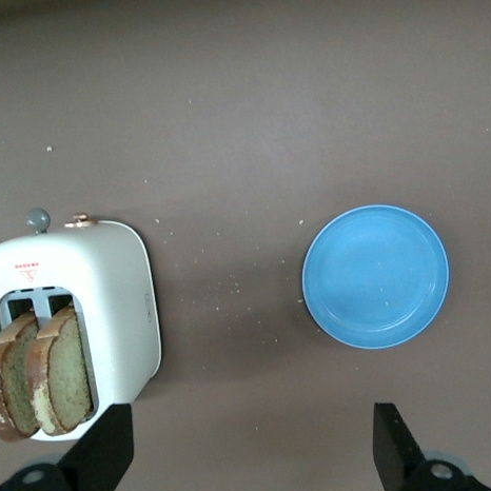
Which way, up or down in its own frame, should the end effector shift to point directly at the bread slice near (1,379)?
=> Down
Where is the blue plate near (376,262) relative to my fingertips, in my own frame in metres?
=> 0.142 meters right, 0.019 meters up, 0.404 meters forward
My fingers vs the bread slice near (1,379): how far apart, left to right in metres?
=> 0.235 meters left
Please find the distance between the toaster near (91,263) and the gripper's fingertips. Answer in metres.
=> Around 0.309 meters
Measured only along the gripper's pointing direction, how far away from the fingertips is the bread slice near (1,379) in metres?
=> Around 0.186 meters
